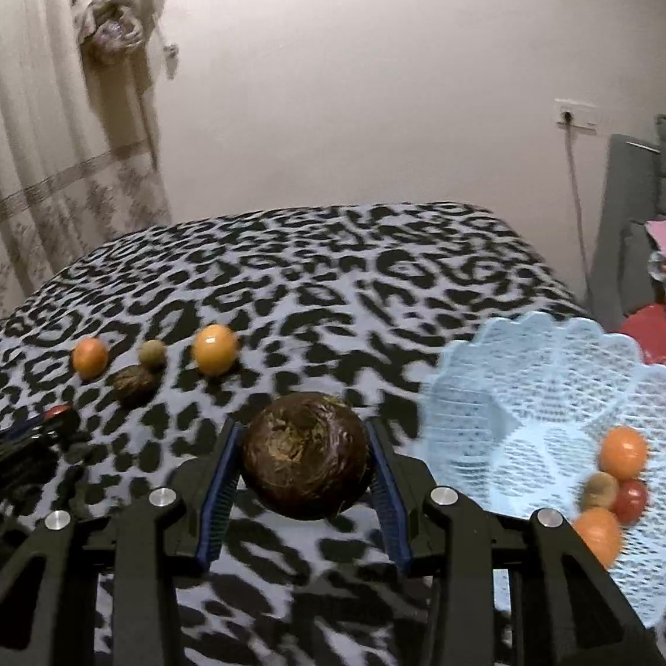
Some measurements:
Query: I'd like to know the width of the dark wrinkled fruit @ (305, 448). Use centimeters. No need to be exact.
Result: 4 cm.
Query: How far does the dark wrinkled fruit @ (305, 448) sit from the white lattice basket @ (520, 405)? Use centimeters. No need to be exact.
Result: 20 cm.
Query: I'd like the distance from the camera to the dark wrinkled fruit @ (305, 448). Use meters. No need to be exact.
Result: 0.10 m.
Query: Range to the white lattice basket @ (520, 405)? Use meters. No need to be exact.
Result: 0.22 m.
